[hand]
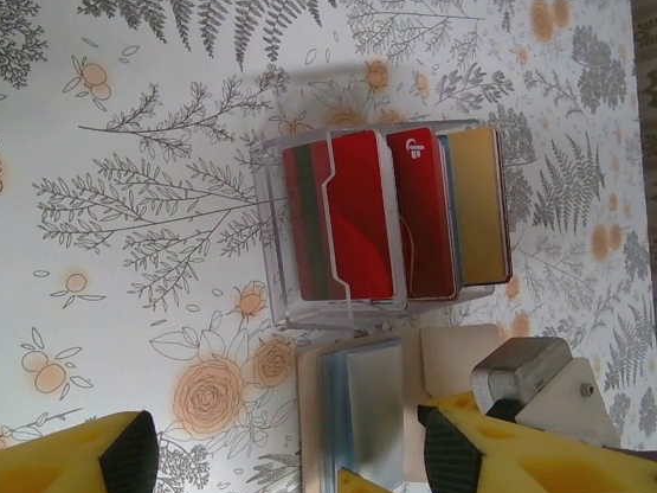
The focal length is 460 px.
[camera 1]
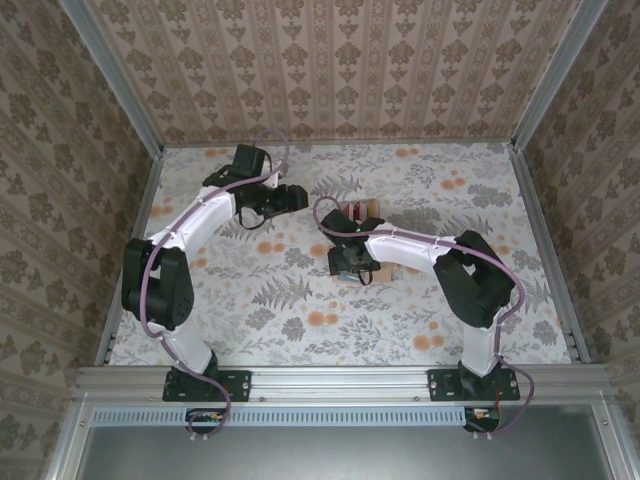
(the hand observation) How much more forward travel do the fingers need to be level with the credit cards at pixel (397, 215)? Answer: 15.5 cm
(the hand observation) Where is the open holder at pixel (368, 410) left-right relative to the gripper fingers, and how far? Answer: Right 5.1 cm
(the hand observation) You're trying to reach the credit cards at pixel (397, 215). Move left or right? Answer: Right
